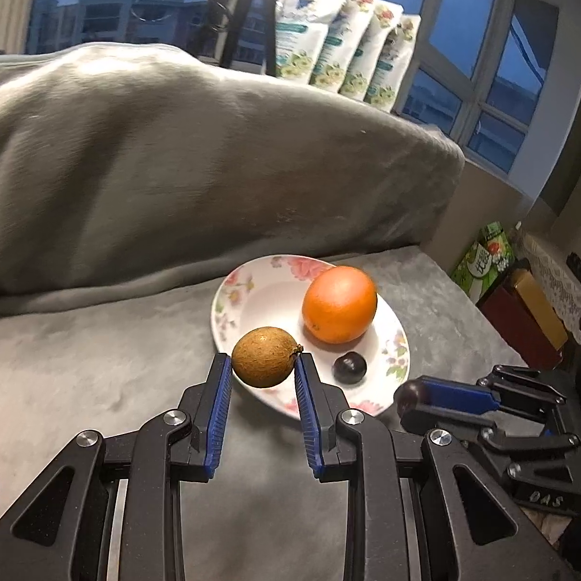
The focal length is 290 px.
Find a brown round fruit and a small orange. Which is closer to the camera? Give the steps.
Brown round fruit: pixel (265, 353), depth: about 12.4 cm
Small orange: pixel (339, 303), depth: about 22.5 cm
Comparison: 12.4 < 22.5
Closer to the camera: brown round fruit
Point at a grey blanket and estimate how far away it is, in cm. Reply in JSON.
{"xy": [87, 174], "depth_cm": 17.1}
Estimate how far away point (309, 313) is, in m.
0.24
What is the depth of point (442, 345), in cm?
29.6
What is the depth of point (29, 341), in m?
0.18
